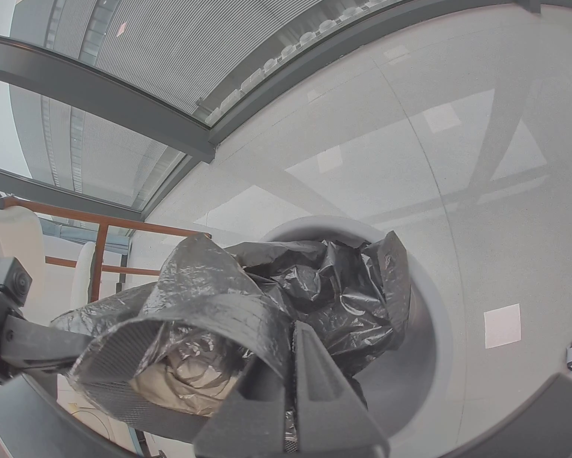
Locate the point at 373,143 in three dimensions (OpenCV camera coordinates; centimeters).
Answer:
(19.6, -19.2, 38.7)

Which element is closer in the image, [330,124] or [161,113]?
[330,124]

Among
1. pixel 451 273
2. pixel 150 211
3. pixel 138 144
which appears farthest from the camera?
pixel 150 211

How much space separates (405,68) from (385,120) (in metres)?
0.180

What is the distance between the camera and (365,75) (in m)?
0.426

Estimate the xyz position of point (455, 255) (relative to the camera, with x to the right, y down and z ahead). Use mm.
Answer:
(283, 46, 254)

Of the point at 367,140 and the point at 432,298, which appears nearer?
the point at 432,298

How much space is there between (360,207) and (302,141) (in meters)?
0.277

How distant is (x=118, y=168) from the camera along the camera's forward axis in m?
1.008

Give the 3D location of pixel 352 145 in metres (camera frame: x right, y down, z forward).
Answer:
(0.157, -0.200, 0.422)

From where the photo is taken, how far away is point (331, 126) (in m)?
0.470

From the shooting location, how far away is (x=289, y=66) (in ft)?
1.882

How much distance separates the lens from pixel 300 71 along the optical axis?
555 millimetres

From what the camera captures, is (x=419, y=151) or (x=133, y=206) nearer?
(x=419, y=151)

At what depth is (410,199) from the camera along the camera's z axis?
1.050ft

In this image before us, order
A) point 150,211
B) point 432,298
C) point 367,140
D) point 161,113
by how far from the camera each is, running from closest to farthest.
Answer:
point 432,298 < point 367,140 < point 161,113 < point 150,211

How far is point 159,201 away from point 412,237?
1.602m

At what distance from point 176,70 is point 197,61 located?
9.6 cm

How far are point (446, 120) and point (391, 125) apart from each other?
0.119 meters

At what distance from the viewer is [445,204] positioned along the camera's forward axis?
0.278m

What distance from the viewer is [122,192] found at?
1.275 metres

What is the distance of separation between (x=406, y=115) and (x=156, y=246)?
1.519 meters

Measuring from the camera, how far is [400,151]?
345mm
